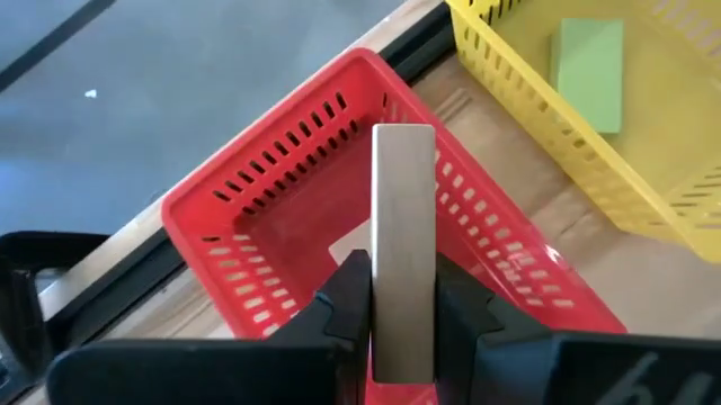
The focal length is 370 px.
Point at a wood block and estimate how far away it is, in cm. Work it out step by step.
Position in the image: (403, 142)
Endpoints: (403, 124), (403, 383)
Apparent span = 383 − 124 = 259 px
Physical span ≈ 5.9 cm
Depth = focal length × physical span / apparent span = 370 × 5.9 / 259 = 8.4 cm
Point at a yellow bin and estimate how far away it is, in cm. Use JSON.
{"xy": [677, 38], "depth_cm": 18.6}
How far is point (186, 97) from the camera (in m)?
1.152
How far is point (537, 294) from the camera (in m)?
0.156
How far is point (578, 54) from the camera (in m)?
0.179
